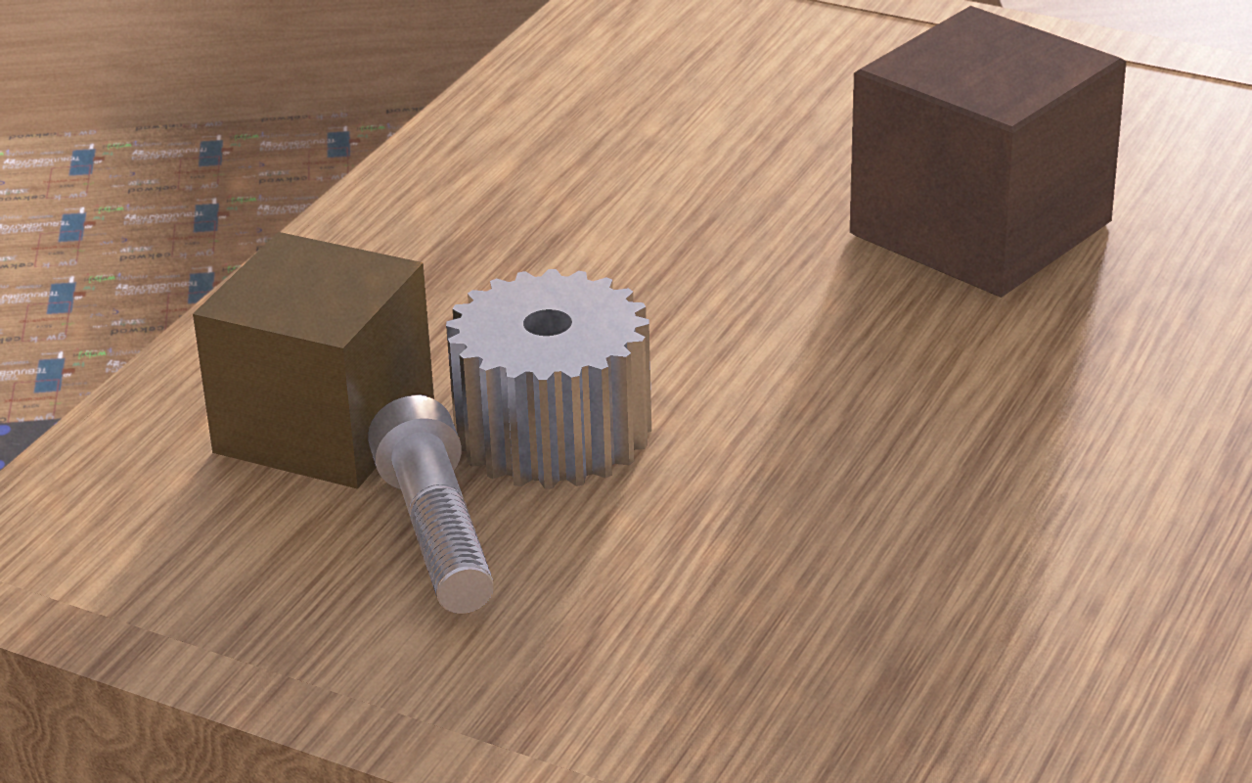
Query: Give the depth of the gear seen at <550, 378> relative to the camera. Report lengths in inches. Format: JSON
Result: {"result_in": 17.8}
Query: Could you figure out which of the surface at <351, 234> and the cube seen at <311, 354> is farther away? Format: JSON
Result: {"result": "surface at <351, 234>"}
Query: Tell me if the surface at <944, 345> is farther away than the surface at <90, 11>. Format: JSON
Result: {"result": false}
